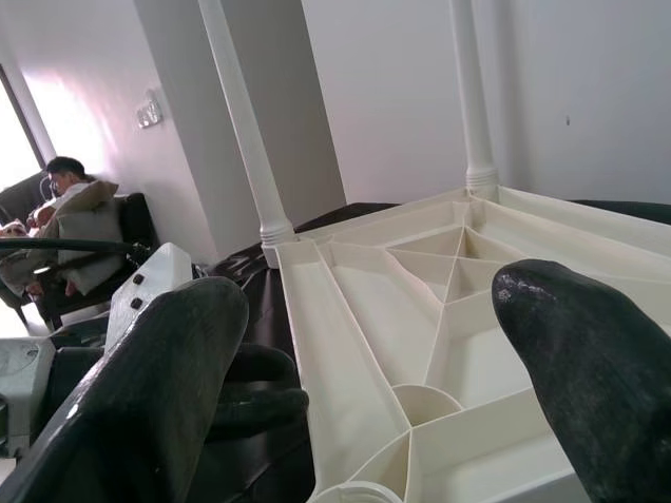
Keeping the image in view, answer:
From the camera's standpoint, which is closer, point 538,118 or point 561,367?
point 561,367

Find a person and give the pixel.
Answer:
(69, 208)

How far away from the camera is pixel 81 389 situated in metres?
0.061

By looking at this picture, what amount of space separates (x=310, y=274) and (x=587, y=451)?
0.400 m

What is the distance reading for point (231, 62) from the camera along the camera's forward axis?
540mm

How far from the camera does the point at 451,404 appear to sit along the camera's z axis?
0.663 ft

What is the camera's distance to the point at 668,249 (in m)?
0.306

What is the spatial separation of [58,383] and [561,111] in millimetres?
641

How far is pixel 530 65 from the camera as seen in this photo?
0.599m

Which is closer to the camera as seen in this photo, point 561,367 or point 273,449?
point 561,367

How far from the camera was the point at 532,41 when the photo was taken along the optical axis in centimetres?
58.8

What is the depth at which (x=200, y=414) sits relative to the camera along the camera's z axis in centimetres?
7.6

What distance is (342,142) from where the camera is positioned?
3.084ft

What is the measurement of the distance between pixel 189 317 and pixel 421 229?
50.2 centimetres

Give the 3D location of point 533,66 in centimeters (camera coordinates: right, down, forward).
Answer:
(27.9, -26.1, 59.7)

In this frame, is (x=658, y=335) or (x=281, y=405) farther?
(x=281, y=405)

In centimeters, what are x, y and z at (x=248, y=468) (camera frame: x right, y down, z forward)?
(-4.9, 12.3, 24.1)

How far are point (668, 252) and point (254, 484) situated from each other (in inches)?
12.47
